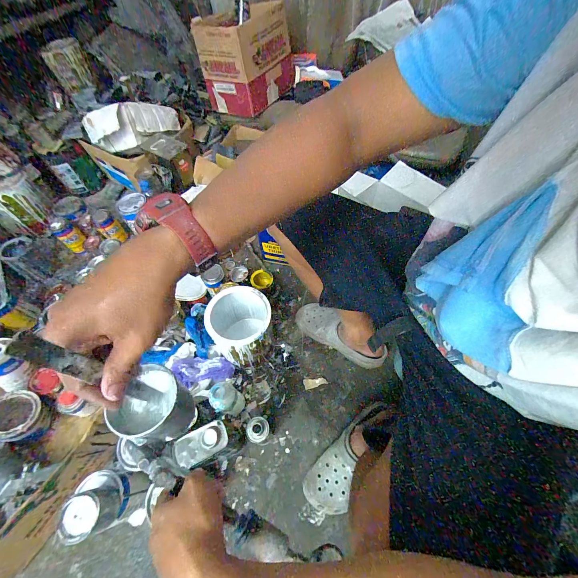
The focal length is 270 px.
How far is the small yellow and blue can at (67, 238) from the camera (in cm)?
99.6
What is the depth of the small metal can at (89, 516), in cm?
51.2
